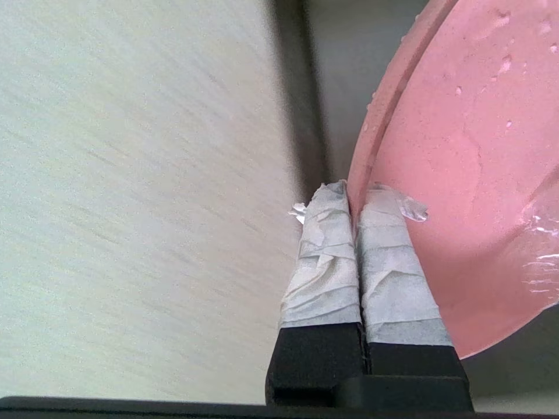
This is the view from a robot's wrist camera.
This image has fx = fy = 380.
By my estimate, the wet pink plate at column 520, row 151 is 16.1 centimeters from the camera.
Of point column 32, row 205 and point column 337, row 350, the more distant from the viewpoint is point column 32, row 205.
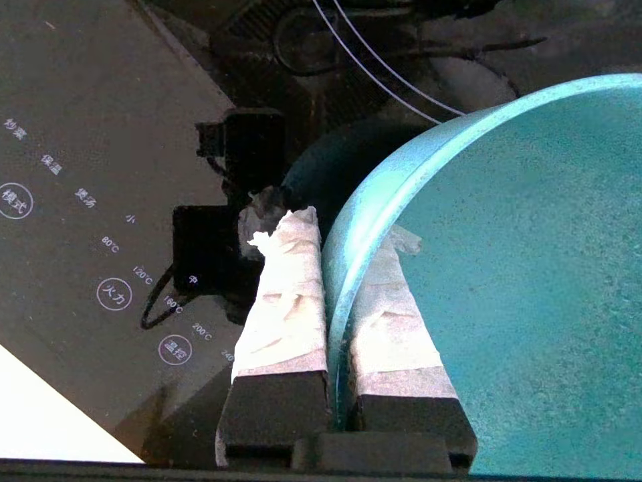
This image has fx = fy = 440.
By my estimate, the teal bowl at column 536, row 268 is 16.5 centimeters from the camera.
Of point column 170, row 145 and point column 104, row 349, the more distant from the viewpoint is point column 170, row 145.
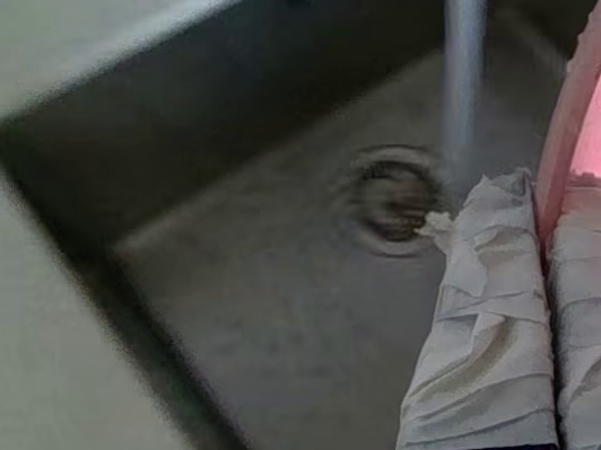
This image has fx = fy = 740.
By my estimate, point column 22, row 300 is 43.6 centimeters from the camera.
Of point column 66, row 94 and the basin at column 278, row 293, the more distant from the viewpoint is the basin at column 278, row 293.
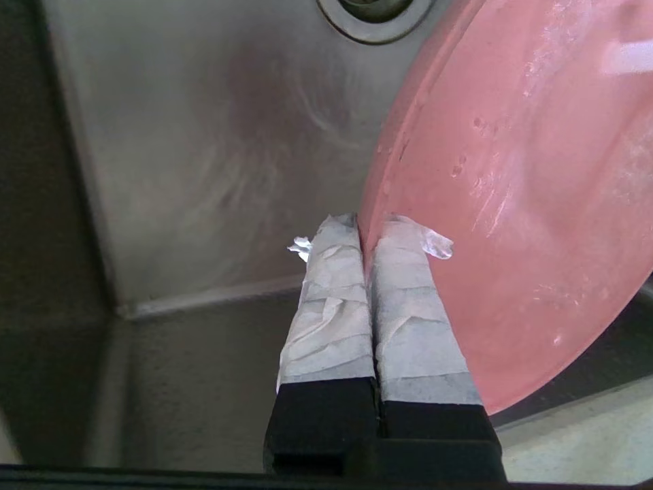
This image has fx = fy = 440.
By my estimate, point column 512, row 38 is 13.1 centimeters from the camera.
Of point column 326, row 107 and point column 565, row 146, the more distant from the viewpoint is point column 326, row 107.
